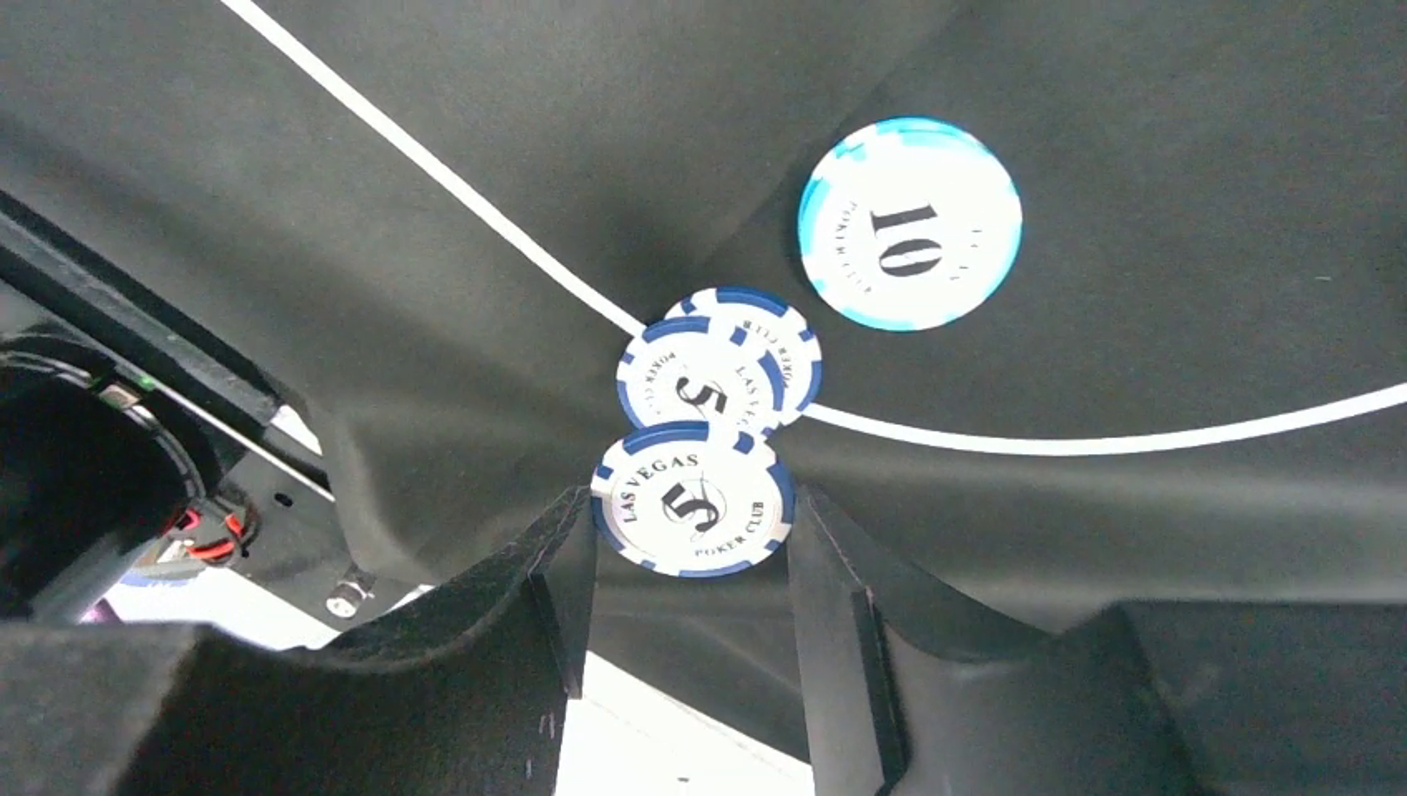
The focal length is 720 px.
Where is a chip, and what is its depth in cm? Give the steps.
Position in the image: (911, 203)
Endpoints: (798, 224), (1021, 224)
Apparent span = 1021 - 798 = 223 px
Physical span ≈ 4.0 cm
Depth = focal length × physical span / apparent span = 720 × 4.0 / 223 = 12.9 cm
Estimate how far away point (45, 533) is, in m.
0.174
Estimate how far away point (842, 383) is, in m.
0.170
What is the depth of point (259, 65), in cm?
14.5
